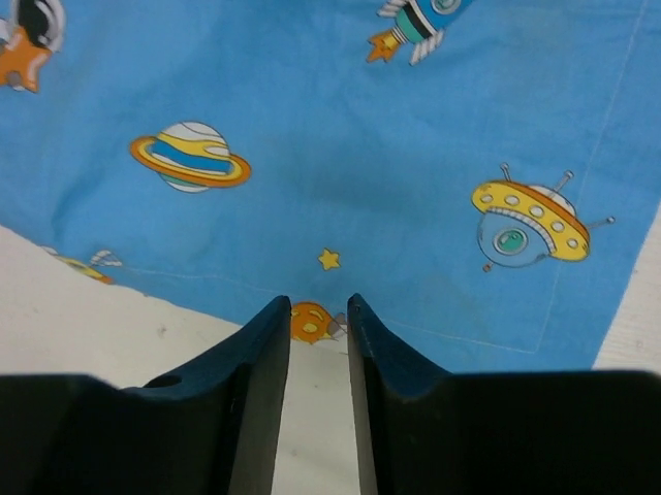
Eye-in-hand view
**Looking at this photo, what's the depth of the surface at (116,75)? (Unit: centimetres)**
Approximately 20.6 cm.

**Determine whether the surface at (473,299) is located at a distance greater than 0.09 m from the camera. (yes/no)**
yes

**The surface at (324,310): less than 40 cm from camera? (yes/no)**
yes

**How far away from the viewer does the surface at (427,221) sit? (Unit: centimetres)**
It's 19.3 cm away.

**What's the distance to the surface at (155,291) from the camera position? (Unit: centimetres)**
The surface at (155,291) sits about 25.1 cm away.

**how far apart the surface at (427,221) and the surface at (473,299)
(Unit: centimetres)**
Estimated: 4.6 cm.

